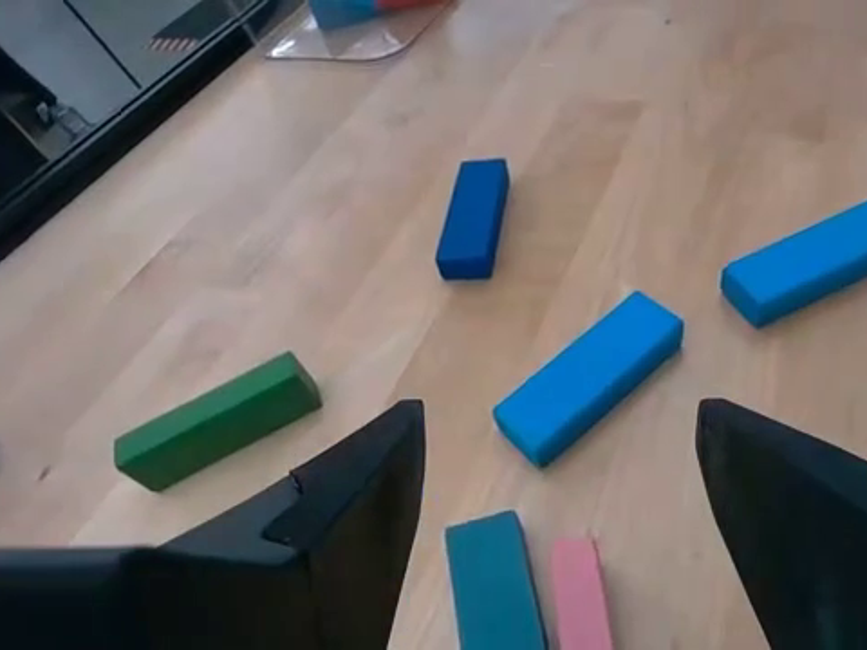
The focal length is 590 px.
1. From the camera's viewpoint, should the green block @ (205, 430) be moved left or right to close the sideways gap to the pink block @ (578, 589)?
Right
2. Suppose the photo fades out column by column, beginning on the right. Is the green block @ (205, 430) gone before the middle of the picture?
No
